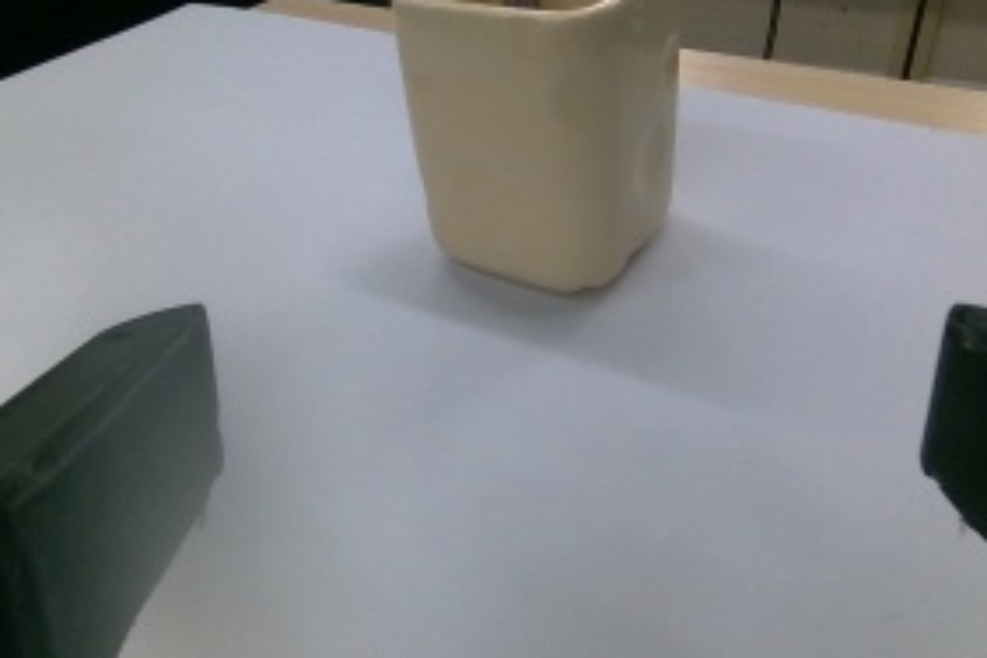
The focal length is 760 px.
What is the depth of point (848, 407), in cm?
23.7
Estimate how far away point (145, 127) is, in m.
0.458
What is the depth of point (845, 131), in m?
0.378
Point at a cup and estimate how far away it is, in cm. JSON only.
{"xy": [544, 85], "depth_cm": 23.5}
